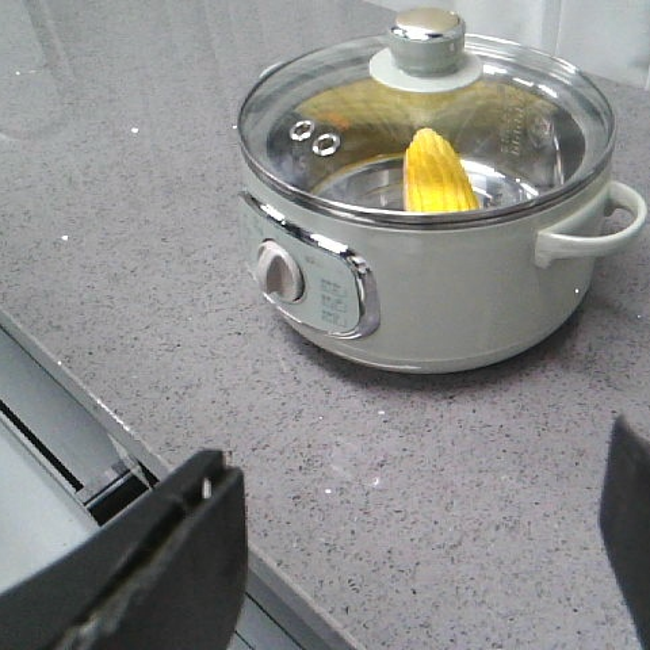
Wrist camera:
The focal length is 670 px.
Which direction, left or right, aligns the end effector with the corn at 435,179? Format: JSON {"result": "right"}
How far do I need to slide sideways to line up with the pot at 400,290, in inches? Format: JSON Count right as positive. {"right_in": -0.3}
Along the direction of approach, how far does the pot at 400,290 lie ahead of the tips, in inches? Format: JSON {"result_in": 9.9}
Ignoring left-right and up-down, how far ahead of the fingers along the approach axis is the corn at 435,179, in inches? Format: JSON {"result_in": 13.9}
